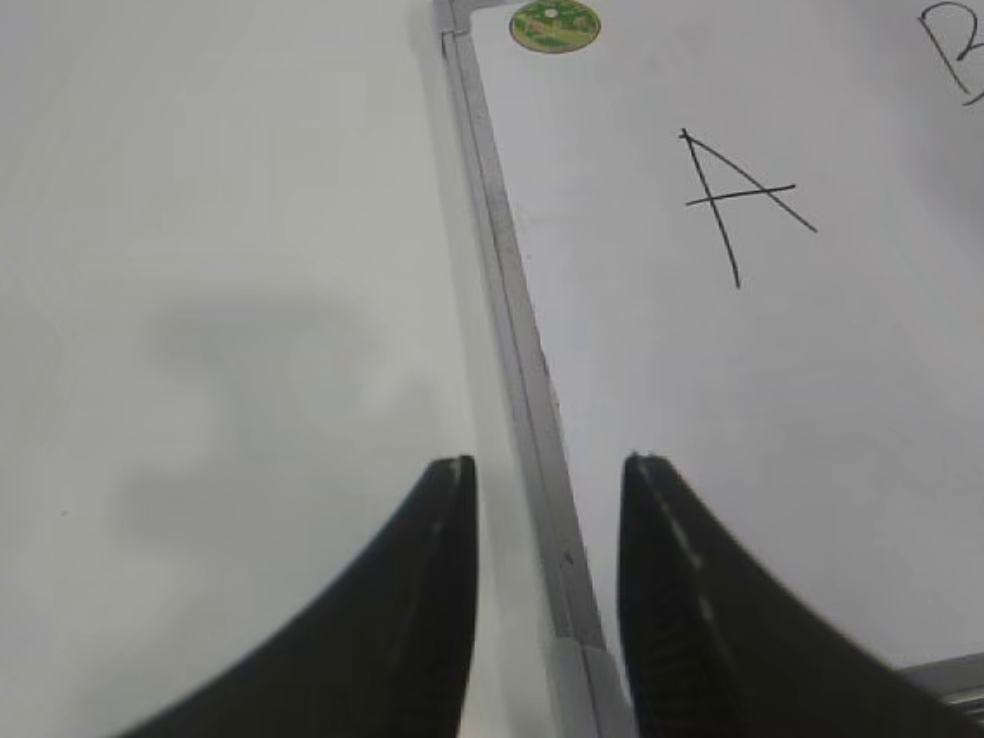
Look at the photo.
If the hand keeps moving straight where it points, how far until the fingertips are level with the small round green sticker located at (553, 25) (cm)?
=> Approx. 44.3 cm
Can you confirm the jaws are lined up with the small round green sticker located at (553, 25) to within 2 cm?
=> No
